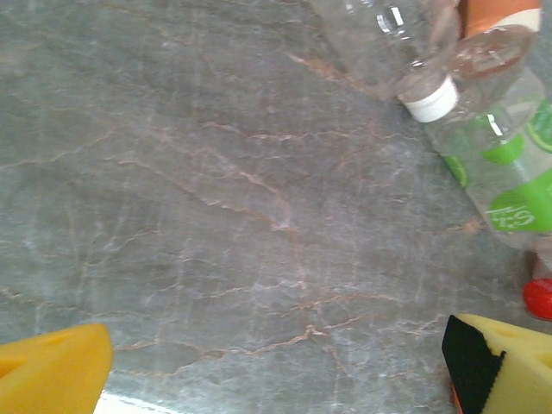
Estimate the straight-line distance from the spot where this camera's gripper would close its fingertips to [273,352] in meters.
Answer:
0.117

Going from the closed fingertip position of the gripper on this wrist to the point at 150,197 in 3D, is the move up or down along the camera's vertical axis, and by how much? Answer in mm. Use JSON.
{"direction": "up", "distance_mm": 40}

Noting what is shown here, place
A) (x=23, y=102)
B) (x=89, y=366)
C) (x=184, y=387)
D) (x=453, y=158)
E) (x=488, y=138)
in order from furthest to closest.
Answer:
(x=453, y=158) > (x=488, y=138) > (x=184, y=387) > (x=23, y=102) > (x=89, y=366)

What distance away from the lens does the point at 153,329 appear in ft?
0.575

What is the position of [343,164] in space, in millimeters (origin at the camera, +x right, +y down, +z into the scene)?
(46, -28, 218)

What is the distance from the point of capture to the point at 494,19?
188 mm

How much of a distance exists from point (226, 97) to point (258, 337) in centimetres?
13.8

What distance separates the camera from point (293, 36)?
0.206 metres

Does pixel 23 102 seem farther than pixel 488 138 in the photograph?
No

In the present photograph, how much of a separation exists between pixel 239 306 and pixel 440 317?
0.506ft

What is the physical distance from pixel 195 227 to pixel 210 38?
10.5 centimetres

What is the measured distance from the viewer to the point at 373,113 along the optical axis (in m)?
0.227

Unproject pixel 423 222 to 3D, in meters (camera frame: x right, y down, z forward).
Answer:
(0.109, 0.011, 0.242)

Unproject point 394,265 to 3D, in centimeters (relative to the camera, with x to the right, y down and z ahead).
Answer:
(8.4, 3.9, 23.2)

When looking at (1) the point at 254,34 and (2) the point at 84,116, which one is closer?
(2) the point at 84,116

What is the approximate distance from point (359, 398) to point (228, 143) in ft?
0.600

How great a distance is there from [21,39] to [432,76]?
0.214m

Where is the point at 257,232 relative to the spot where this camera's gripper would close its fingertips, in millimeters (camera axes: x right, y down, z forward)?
(-9, -20, 103)

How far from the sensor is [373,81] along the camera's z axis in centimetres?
22.6

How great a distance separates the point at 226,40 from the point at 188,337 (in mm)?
165

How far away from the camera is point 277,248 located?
0.658ft

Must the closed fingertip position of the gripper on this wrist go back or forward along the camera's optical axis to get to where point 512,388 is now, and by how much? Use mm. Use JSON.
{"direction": "back", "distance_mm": 26}

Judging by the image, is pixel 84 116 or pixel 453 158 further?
pixel 453 158

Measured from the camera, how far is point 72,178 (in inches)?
6.40

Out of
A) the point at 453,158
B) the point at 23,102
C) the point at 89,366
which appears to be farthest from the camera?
the point at 453,158

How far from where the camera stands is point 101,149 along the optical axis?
0.167 m

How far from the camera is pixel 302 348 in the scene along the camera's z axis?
0.676 feet
